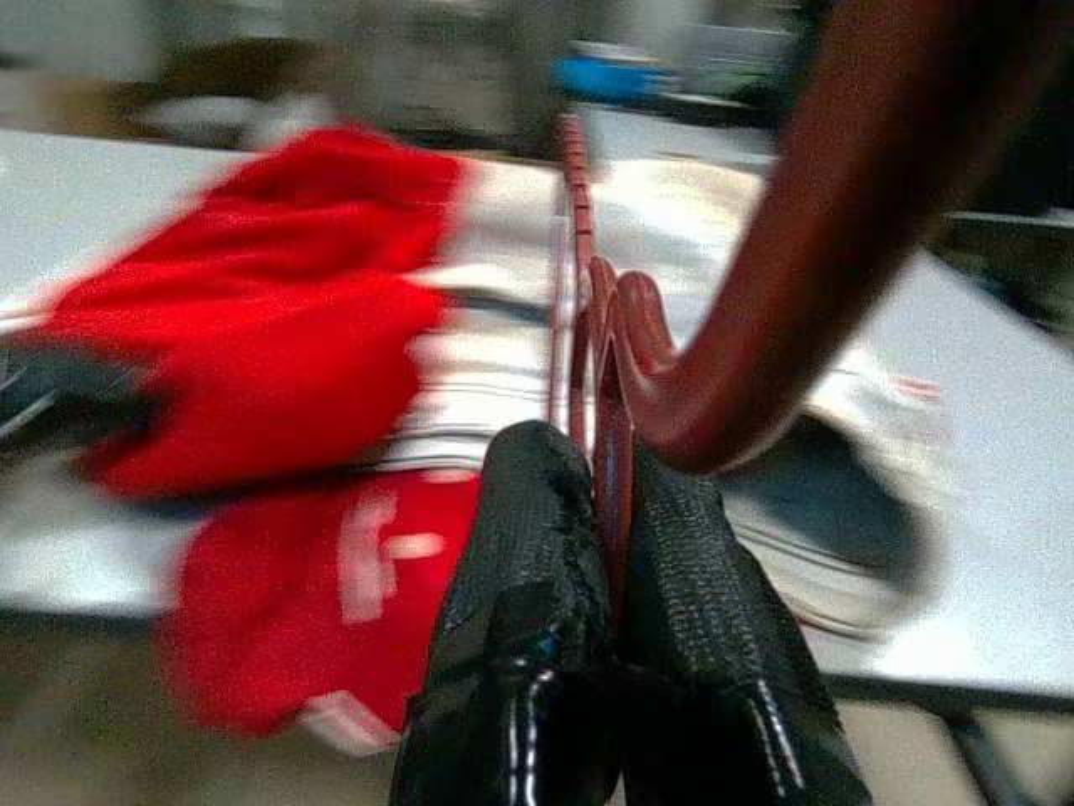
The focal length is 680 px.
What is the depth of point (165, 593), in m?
0.228
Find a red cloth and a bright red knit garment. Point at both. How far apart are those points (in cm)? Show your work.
Red cloth: at (271, 314), depth ≈ 27.7 cm
Bright red knit garment: at (311, 586), depth ≈ 21.8 cm
Difference in the image plane ≈ 10.1 cm
Depth difference = 27.7 - 21.8 = 5.9 cm
Total distance = √(difference in the image plane² + depth difference²) = √(10.1² + 5.9²) = 11.7 cm
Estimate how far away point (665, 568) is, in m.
0.063
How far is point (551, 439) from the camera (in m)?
0.083
